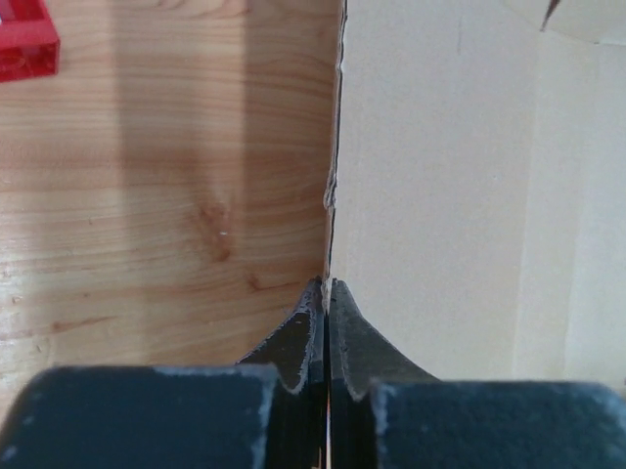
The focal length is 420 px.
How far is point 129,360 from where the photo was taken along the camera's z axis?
16.6 cm

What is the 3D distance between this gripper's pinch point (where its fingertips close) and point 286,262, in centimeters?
5.6

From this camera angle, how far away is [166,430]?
0.103 feet

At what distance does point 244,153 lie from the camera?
0.625 feet

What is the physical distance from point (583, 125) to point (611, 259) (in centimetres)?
10.2

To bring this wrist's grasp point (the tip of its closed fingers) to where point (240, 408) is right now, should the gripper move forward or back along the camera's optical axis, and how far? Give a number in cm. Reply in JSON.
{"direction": "back", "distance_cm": 11.7}

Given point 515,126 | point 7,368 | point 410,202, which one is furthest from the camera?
point 515,126

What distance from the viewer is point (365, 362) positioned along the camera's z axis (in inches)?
3.08

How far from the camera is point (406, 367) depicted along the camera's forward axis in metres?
0.079

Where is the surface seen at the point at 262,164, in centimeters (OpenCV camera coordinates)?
(-2.3, -3.2, 19.5)

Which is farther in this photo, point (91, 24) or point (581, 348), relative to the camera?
point (581, 348)

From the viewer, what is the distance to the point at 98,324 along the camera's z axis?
0.161m

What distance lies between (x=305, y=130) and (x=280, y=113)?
15 mm

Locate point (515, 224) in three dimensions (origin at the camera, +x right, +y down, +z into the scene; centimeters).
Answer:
(13.5, -0.7, 27.4)

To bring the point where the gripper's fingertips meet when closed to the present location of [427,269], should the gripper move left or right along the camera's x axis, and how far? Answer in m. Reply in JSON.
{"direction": "right", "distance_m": 0.061}

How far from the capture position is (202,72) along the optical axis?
0.181 m

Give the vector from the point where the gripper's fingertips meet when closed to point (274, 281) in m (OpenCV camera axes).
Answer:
(-0.023, 0.003, 0.049)

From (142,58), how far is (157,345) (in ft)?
0.374

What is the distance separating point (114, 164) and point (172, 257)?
0.042 m

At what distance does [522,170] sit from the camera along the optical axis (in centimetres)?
27.5

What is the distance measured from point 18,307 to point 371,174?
0.526ft

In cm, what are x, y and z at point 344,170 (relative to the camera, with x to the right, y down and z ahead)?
(1.6, -3.2, 21.2)

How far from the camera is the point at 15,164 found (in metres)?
0.148

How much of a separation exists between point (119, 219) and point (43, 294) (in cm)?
3.7

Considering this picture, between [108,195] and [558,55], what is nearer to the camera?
[108,195]

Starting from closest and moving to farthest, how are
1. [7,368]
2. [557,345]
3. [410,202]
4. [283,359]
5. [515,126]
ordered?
[283,359] → [7,368] → [410,202] → [515,126] → [557,345]

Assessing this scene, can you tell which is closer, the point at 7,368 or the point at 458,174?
the point at 7,368
